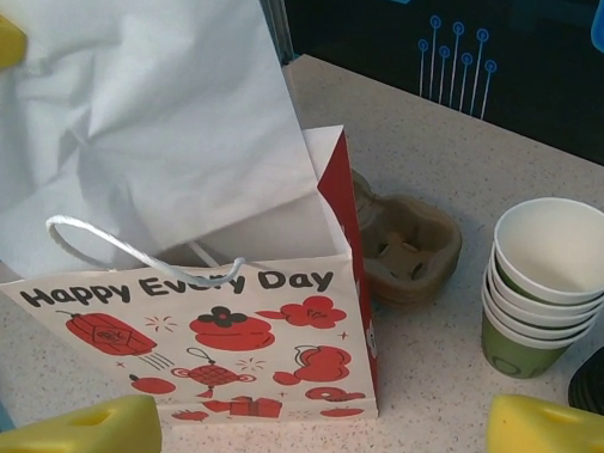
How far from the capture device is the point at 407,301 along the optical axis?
1.454 feet

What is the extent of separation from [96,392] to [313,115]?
509 mm

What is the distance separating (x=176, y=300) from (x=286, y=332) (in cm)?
7.5

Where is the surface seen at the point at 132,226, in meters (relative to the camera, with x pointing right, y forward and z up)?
(-0.102, 0.283, 0.000)

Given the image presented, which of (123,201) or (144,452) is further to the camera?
(123,201)

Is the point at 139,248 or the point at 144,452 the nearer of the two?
the point at 144,452

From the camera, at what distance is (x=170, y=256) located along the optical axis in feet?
1.003

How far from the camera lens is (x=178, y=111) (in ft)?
0.811

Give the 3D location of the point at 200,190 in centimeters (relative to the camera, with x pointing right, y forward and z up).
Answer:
(-6.0, 28.0, 2.1)

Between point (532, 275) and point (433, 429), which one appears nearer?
point (532, 275)

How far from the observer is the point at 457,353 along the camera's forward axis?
0.466 meters

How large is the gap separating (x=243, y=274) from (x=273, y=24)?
74.2 cm

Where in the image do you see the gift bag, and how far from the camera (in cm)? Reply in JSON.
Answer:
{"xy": [207, 324], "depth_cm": 30.6}

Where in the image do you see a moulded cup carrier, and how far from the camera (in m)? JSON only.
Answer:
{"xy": [410, 245], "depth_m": 0.502}

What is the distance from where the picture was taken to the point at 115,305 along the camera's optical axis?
0.951 feet

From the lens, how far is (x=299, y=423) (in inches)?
17.56

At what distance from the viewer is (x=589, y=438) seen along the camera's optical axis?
0.221 feet

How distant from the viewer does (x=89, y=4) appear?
0.700ft

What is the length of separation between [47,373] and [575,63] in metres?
0.713
